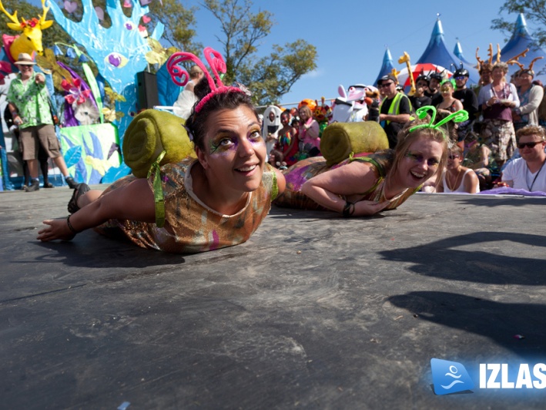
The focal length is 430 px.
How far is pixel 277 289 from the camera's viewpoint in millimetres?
1587

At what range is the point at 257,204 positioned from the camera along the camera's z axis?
230 cm

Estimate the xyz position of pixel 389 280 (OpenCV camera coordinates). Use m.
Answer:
(0.45, 0.29, 1.64)

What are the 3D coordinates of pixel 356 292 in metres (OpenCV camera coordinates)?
(0.30, 0.31, 1.51)

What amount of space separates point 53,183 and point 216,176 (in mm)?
7504

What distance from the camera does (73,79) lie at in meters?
8.48

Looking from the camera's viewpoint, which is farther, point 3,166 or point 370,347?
point 3,166

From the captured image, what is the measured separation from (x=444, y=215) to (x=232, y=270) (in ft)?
6.45

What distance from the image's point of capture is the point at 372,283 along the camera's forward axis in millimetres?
1612

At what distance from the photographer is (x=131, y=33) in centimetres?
978

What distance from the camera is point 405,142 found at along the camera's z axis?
10.0ft

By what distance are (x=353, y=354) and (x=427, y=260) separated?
0.97m

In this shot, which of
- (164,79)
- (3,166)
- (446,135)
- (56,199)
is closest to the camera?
(446,135)

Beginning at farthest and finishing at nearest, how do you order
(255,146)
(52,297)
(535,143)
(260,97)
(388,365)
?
(260,97), (535,143), (255,146), (52,297), (388,365)

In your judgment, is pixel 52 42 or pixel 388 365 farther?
pixel 52 42

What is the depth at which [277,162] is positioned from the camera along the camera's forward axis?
9.05 metres

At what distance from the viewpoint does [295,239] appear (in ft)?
8.23

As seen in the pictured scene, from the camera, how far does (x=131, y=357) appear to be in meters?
1.11

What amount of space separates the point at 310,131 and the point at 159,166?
6.64 meters

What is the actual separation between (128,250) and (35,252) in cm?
52

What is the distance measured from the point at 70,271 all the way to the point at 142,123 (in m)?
0.77

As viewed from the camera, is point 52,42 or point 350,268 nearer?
point 350,268

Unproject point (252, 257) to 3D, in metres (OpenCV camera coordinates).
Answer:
(-0.10, 0.25, 2.10)
